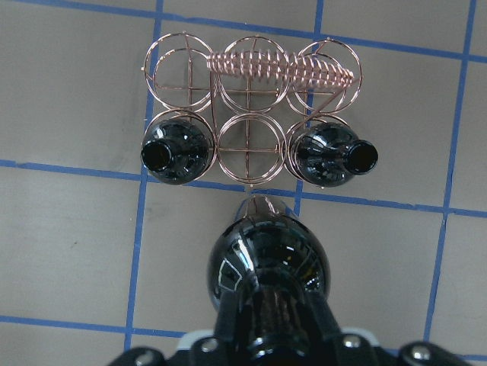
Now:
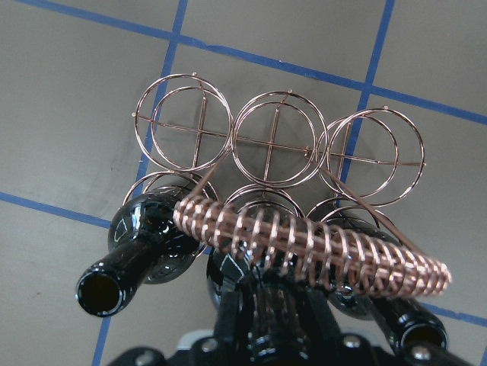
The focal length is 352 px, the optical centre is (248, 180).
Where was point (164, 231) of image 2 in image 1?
[185, 138]
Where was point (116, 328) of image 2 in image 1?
[145, 260]
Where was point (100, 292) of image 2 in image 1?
[155, 157]
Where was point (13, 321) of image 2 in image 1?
[57, 270]
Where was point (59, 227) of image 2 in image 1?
[86, 184]
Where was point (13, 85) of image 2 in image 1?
[30, 72]
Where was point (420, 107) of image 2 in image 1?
[360, 46]
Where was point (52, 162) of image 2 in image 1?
[72, 132]
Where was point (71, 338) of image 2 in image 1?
[108, 275]
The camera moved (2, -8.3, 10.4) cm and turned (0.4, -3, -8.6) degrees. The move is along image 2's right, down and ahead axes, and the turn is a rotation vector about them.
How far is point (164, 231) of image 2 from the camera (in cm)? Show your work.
Match in image 1: (185, 138)
Lens distortion: small
Corrected for the turn = (185, 138) rotated by (-0.4, 3, 8.6) degrees = (211, 133)
Parallax in y = 133 - 231 = -98 px
Pixels from centre = 133 - 180 = -47 px
Depth = (focal length × move down - pixels from centre × move ahead) / parallax = (352 × (-8.3) - (-47) × 10.4) / (-98) = (-2921.6 - (-488.8)) / (-98) = -2432.8 / (-98) = 24.8 cm
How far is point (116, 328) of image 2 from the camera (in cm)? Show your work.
Match in image 1: (145, 260)
Lens distortion: small
Corrected for the turn = (145, 260) rotated by (-0.4, 3, 8.6) degrees = (154, 247)
Parallax in y = 247 - 328 = -81 px
Pixels from centre = 247 - 180 = 67 px
Depth = (focal length × move down - pixels from centre × move ahead) / parallax = (352 × (-8.3) - 67 × 10.4) / (-81) = (-2921.6 - 696.8) / (-81) = -3618.4 / (-81) = 44.7 cm
